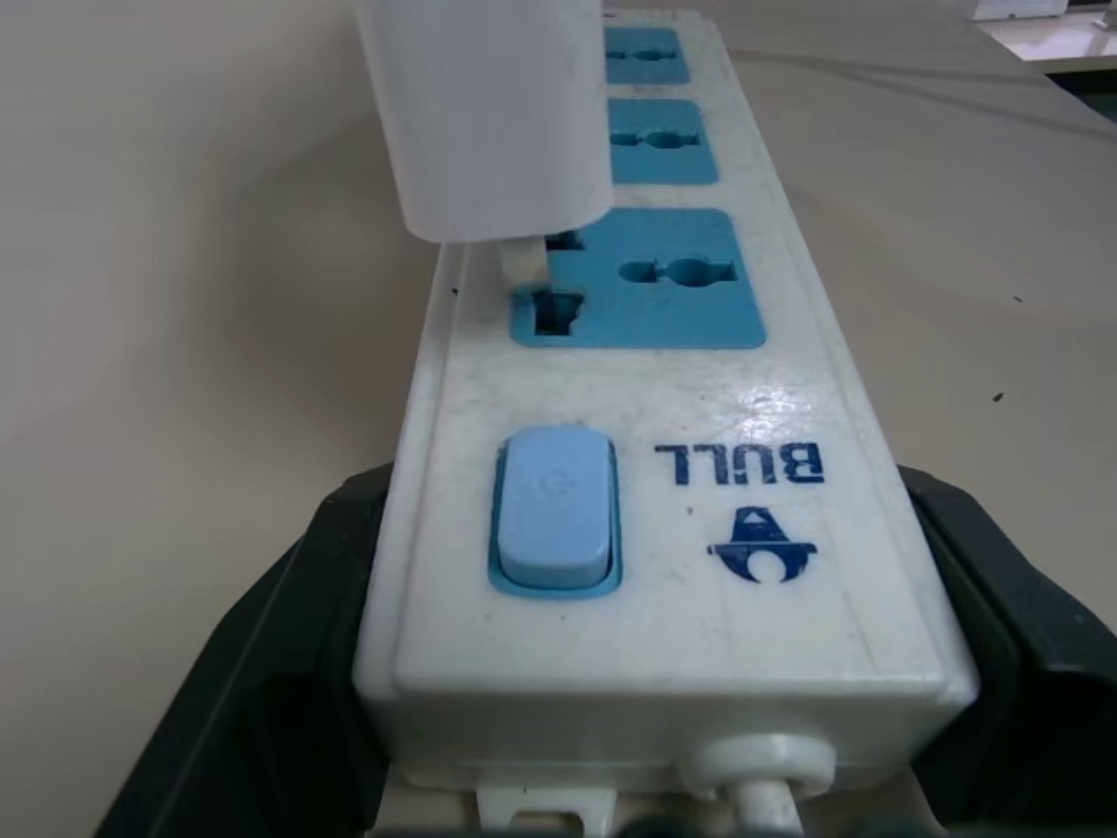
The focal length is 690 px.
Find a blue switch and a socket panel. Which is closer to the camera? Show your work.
Blue switch: at (554, 508), depth ≈ 6.7 cm
Socket panel: at (662, 278), depth ≈ 9.6 cm
Comparison: 6.7 < 9.6
Closer: blue switch
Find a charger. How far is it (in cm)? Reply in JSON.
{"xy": [489, 124], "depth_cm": 6.6}
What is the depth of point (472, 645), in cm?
6.1
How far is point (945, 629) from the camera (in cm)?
6.3
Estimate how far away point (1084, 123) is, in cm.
21.7
